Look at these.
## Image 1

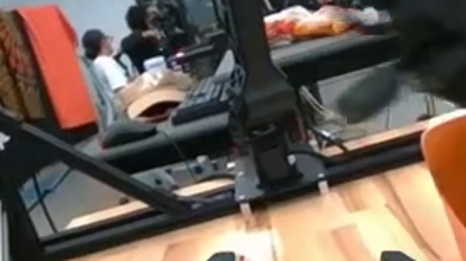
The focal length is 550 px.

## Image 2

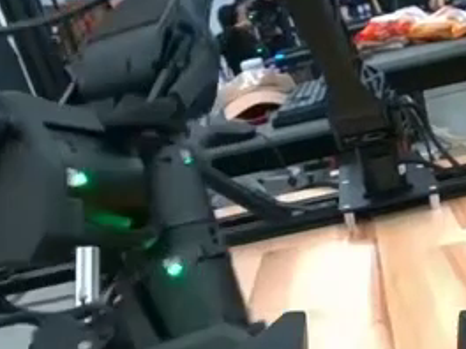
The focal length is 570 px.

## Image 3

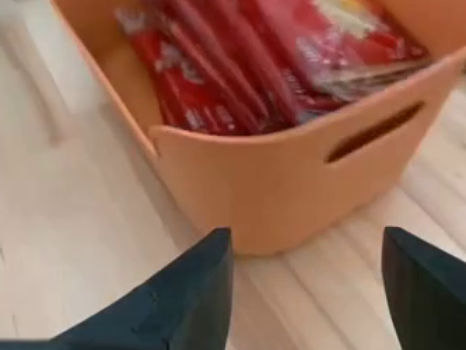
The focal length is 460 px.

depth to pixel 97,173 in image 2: 28.5 centimeters
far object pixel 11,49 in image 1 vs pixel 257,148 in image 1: pixel 11,49 in image 1
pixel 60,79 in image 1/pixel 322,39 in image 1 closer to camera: pixel 322,39 in image 1
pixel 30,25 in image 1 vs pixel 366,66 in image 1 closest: pixel 366,66 in image 1
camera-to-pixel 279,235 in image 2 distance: 72.4 centimeters
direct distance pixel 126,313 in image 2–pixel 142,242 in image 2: 3.8 centimeters
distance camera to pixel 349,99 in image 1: 33.5 centimeters
